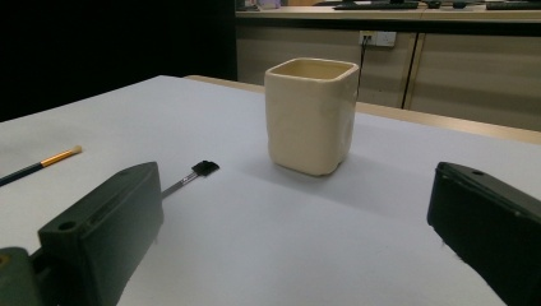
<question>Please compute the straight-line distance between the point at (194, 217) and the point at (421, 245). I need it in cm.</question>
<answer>19.8 cm</answer>
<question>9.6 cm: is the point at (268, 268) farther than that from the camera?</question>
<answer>yes</answer>
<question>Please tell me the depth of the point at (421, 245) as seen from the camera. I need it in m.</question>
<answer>0.223 m</answer>
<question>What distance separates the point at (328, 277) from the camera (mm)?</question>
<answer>202 mm</answer>
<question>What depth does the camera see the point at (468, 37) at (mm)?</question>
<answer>1214 mm</answer>
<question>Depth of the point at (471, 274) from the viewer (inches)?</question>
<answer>7.8 in</answer>
